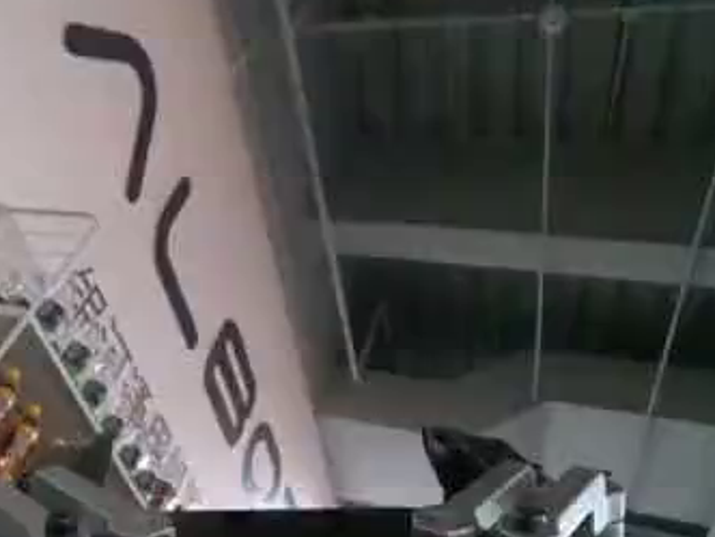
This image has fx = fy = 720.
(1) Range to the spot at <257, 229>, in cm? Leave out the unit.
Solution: 200.4
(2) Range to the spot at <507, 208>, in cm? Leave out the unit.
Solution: 213.3
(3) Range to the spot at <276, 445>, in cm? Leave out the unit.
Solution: 224.6
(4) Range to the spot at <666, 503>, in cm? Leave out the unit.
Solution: 249.4
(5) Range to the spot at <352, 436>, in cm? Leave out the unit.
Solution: 262.6
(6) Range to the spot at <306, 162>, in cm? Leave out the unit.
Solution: 216.7
